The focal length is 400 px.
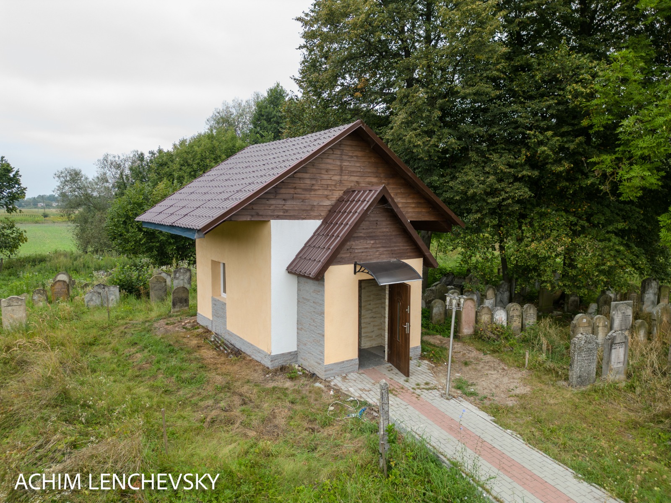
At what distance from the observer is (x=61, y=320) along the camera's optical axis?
38.3ft

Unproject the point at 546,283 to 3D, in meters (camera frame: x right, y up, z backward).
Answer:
(6.76, -1.03, -12.77)

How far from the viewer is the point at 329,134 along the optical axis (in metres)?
9.28

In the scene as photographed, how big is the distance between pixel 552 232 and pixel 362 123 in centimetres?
727

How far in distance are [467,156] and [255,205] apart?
8677 mm

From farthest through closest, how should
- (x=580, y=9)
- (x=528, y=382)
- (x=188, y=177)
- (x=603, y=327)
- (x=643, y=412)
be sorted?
(x=188, y=177), (x=580, y=9), (x=603, y=327), (x=528, y=382), (x=643, y=412)

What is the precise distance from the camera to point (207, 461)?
208 inches

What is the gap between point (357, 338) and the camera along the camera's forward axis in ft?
28.2

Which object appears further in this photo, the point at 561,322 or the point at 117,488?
the point at 561,322

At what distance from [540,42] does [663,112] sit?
18.6 feet

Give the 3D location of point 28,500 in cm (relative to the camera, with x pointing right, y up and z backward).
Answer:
(-350, -284, -454)

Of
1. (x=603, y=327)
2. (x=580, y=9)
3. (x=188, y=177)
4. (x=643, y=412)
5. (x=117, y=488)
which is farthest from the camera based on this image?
(x=188, y=177)

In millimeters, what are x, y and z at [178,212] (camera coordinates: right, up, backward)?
(-3762, 929, -9531)

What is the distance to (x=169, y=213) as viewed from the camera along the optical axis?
390 inches

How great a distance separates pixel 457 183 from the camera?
12.5 metres

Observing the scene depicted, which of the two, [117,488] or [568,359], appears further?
[568,359]

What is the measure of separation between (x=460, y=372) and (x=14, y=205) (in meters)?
26.9

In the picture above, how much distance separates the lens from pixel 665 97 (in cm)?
976

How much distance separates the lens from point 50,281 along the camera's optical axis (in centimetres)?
1714

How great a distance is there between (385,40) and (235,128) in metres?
40.2

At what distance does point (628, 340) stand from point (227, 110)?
174 feet

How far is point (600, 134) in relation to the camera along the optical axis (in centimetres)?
1249

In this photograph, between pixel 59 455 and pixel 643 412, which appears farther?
pixel 643 412
